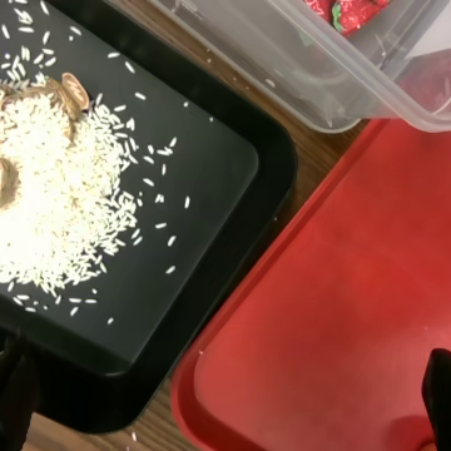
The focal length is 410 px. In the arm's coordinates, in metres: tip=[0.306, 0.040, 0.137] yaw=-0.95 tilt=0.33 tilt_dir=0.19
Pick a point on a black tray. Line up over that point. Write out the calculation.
Black tray: pixel (108, 362)
Spot straight below the gripper: (193, 245)
Error right in the picture ≈ -0.053 m
Error up in the picture ≈ -0.072 m
Picture right, in the arm's axes = (cos(yaw), sin(yaw)) = (cos(-0.95), sin(-0.95)) = (0.582, -0.813)
Picture up, in the arm's axes = (-sin(yaw), cos(yaw)) = (0.813, 0.582)
Move = error right · picture right + error up · picture up = -0.053 · (0.582, -0.813) + (-0.072) · (0.813, 0.582) = (-0.089, 0.001) m
Goal = tip + move = (0.306, 0.040) + (-0.089, 0.001) = (0.217, 0.041) m
Distance to move = √((-0.089)² + 0.001²) = 0.089 m
Lined up already (within 0.02 m)? 0.089 ≥ 0.02, so no
